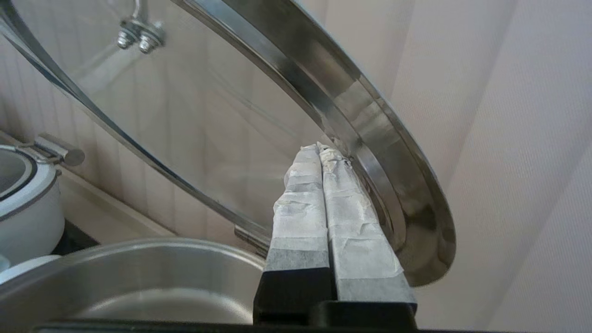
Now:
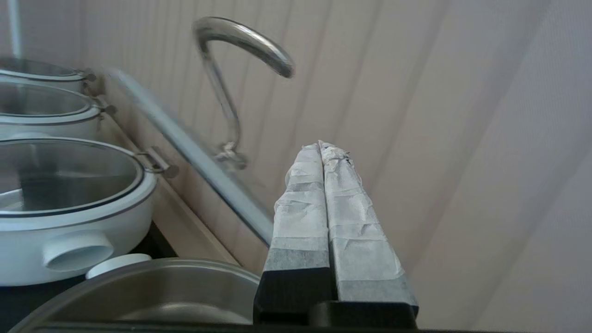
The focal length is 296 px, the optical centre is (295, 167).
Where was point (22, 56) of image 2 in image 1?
out of view
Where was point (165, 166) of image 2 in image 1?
[63, 153]
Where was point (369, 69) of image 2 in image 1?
out of view
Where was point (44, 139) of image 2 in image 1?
out of view
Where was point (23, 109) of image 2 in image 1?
out of view
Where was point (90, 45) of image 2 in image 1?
out of view
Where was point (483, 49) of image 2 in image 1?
out of view
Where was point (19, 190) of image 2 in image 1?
out of view
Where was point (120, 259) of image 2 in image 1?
[20, 266]
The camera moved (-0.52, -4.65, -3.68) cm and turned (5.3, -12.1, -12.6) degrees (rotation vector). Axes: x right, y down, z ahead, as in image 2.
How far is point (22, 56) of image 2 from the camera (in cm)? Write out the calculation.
In image 1: out of view, so can't triangulate
Depth by eye ~ 121.3 cm
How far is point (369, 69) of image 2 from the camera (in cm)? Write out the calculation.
In image 1: out of view, so can't triangulate
Depth by eye ~ 34.2 cm
